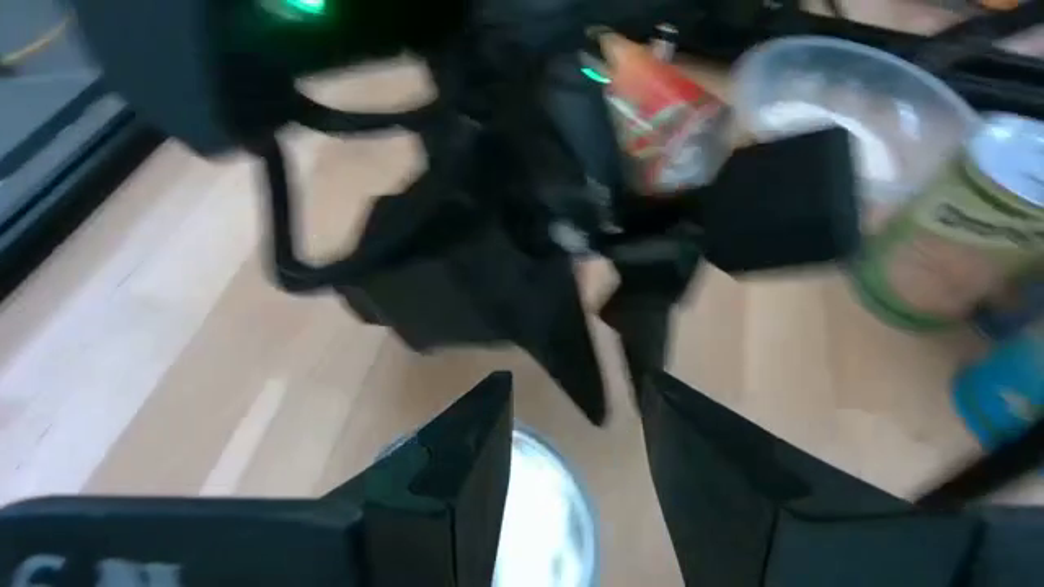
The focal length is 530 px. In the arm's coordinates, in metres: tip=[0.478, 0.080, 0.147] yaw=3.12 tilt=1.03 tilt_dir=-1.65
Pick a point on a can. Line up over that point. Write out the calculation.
Can: pixel (963, 238)
Where the gripper would land: (520, 558)
Gap right in the image ~ 0.204 m
Gap up in the image ~ 0.124 m
Image right, in the arm's axes = (cos(yaw), sin(yaw)) = (cos(3.12), sin(3.12)) = (-1.000, 0.022)
Image up, in the arm's axes = (-sin(yaw), cos(yaw)) = (-0.022, -1.000)
Move = gap right * image right + gap up * image up = 0.204 * (-1.000, 0.022) + 0.124 * (-0.022, -1.000) = (-0.207, -0.120) m
New position = tip + move = (0.478, 0.080) + (-0.207, -0.120) = (0.271, -0.040) m
Distance to move = sqrt((-0.207)**2 + (-0.120)**2) = 0.239 m
Lined up before moving (within 0.02 m)? 0.239 >= 0.02, so no
